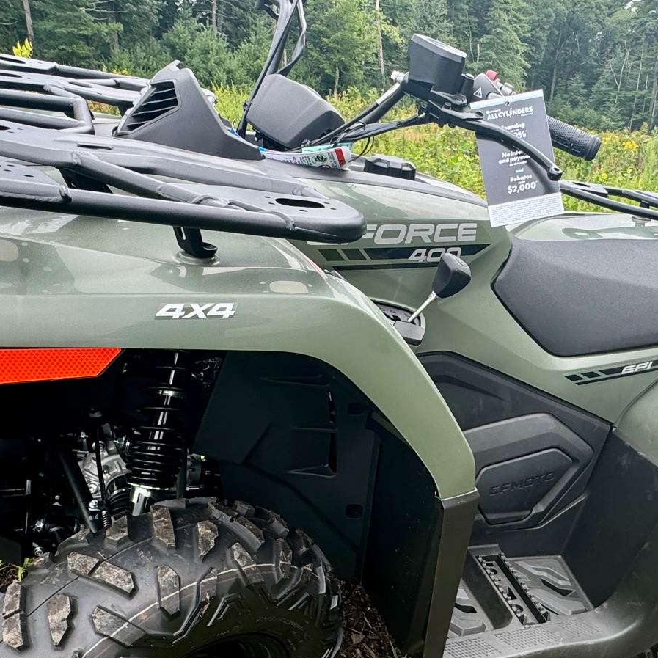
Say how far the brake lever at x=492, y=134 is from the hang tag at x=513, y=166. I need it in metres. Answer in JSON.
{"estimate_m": 0.05}
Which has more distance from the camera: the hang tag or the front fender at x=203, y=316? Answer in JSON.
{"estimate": "hang tag"}
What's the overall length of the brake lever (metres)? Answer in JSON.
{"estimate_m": 0.22}
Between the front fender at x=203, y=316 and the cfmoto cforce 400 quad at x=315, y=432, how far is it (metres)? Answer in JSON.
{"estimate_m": 0.44}
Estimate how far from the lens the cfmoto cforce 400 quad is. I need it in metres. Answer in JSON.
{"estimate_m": 1.45}
